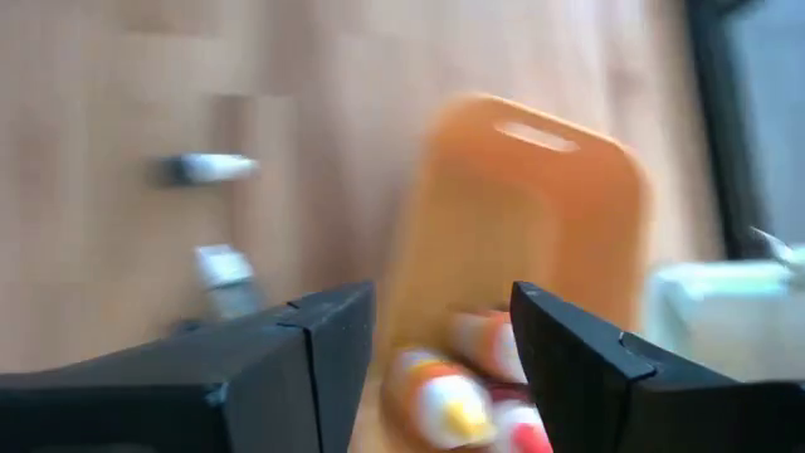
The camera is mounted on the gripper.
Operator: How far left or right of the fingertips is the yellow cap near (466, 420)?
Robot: 1.3 cm to the right
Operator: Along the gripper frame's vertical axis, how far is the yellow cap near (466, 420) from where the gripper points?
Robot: 8.1 cm down
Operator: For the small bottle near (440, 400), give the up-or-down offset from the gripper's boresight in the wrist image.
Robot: 7.9 cm down
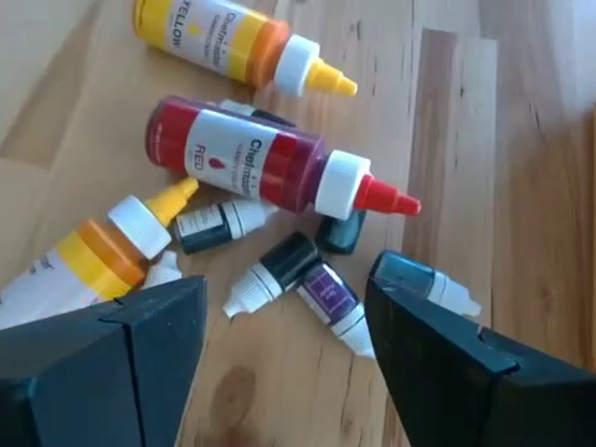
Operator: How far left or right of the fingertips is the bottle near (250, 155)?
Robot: 1.2 cm to the left
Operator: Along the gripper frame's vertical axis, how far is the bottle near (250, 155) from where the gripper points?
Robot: 2.4 cm up
